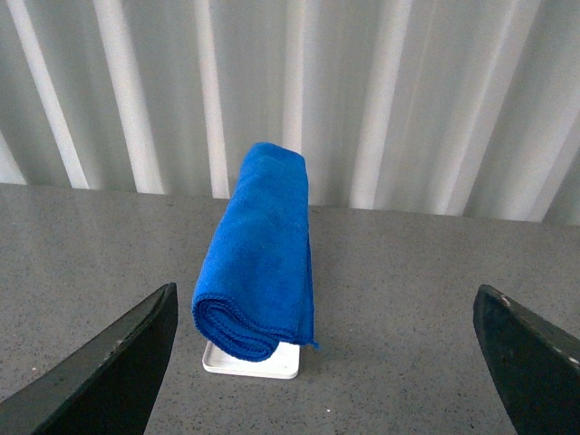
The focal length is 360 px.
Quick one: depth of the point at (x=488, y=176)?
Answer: 696 mm
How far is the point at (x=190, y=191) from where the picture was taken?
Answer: 756 mm
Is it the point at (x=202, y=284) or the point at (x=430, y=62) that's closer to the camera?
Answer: the point at (x=202, y=284)
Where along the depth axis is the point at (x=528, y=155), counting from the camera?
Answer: 653 mm
